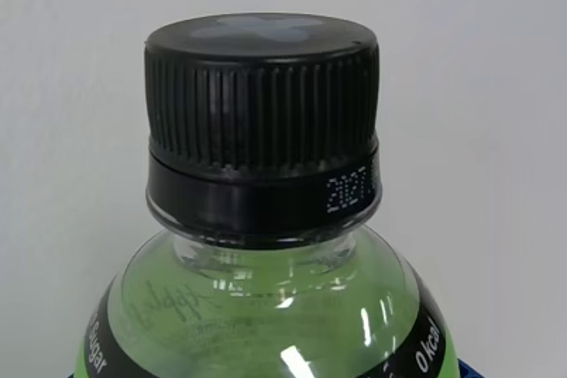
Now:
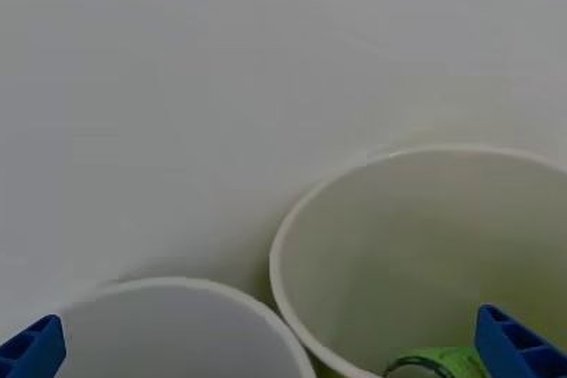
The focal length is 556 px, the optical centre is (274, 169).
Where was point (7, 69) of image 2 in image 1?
out of view
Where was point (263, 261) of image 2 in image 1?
out of view
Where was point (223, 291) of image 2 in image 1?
out of view
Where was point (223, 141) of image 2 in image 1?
out of view
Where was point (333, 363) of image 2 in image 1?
out of view
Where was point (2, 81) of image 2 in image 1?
out of view
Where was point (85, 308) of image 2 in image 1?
out of view
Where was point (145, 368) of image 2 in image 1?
out of view
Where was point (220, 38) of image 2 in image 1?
out of view
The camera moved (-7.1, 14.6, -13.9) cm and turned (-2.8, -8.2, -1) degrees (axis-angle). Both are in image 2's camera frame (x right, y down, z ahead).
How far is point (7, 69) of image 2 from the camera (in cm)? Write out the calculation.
Same point in image 1: out of view, so can't triangulate
Depth by eye ≈ 26.9 cm
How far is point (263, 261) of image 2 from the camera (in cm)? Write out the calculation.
Same point in image 1: out of view, so can't triangulate
Depth by eye ≈ 39.0 cm
